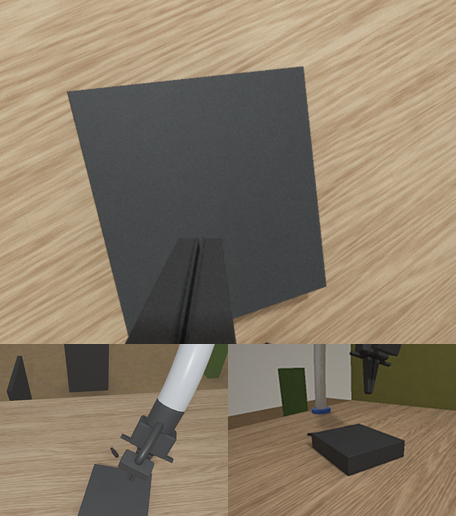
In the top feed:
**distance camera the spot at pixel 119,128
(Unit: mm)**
Close to 171 mm.

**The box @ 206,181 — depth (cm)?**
18.8 cm.

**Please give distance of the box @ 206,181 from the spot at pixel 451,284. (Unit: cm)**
About 33.6 cm, straight-line.

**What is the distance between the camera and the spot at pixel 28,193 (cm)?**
Looks like 20.1 cm.

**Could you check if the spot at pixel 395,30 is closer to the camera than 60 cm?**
Yep

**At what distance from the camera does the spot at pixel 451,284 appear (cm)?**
The depth is 31.9 cm.

